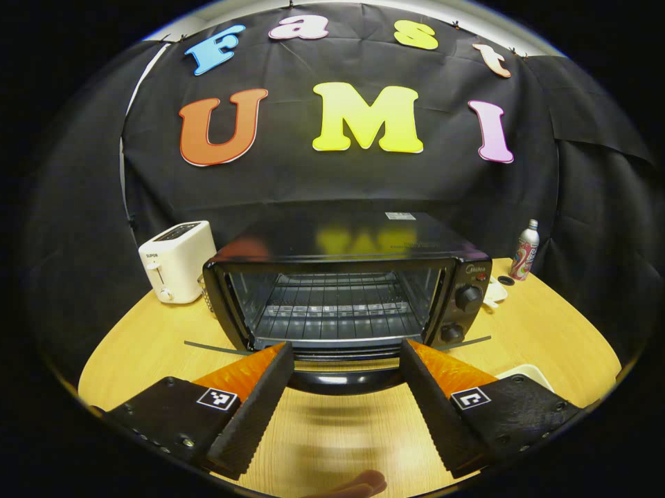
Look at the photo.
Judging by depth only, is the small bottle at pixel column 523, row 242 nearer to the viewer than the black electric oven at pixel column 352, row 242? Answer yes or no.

no

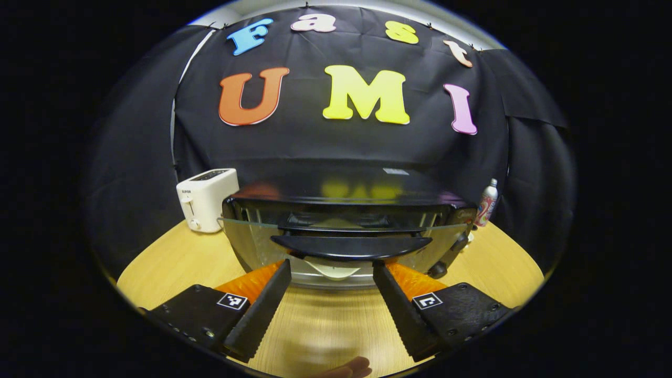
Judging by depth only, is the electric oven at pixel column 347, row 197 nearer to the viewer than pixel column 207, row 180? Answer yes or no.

yes

